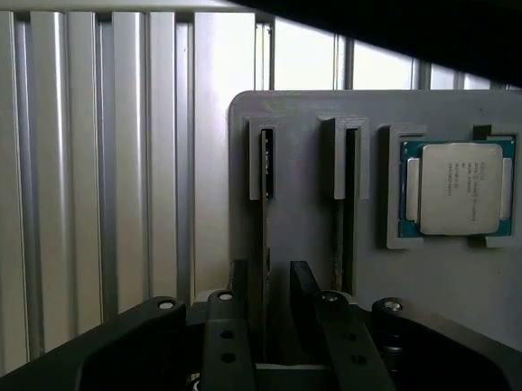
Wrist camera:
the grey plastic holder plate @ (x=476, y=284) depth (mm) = 179
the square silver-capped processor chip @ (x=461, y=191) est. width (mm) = 38
